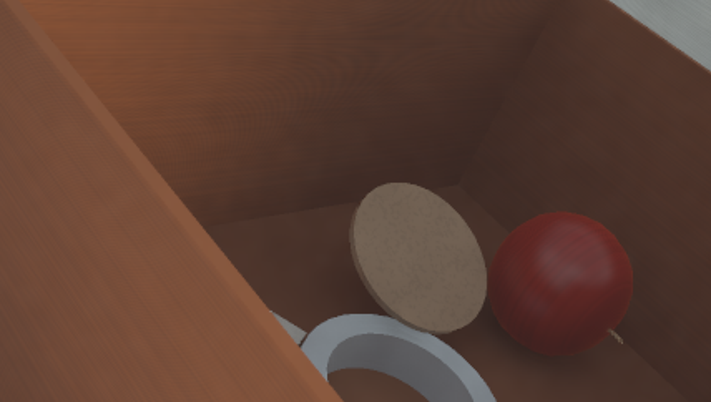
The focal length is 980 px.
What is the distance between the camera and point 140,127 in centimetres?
45.5

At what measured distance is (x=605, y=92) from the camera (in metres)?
0.602

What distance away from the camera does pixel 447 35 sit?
56.4 centimetres

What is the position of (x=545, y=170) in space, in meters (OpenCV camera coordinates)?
(0.124, -0.020, 0.640)

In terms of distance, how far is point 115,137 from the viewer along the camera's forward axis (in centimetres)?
26.9

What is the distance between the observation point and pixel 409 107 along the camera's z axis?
58.8cm

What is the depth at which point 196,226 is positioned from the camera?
25.2cm

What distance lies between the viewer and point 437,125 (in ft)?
2.042

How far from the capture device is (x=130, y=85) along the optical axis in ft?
1.423

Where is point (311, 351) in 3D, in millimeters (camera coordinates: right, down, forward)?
(-20, 68, 455)
